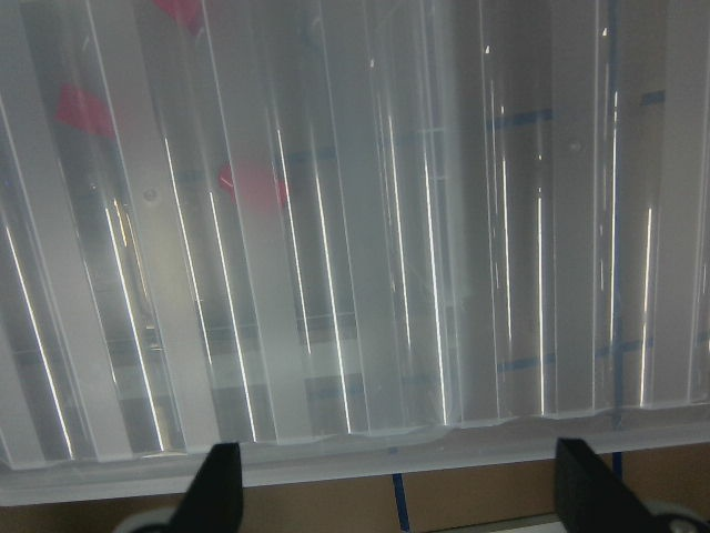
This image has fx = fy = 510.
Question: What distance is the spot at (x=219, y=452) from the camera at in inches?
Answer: 5 inches

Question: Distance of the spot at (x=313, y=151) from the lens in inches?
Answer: 12 inches

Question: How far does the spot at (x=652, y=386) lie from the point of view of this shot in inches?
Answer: 13 inches

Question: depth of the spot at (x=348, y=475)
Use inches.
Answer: 13 inches

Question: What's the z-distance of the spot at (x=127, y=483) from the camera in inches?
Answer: 14 inches

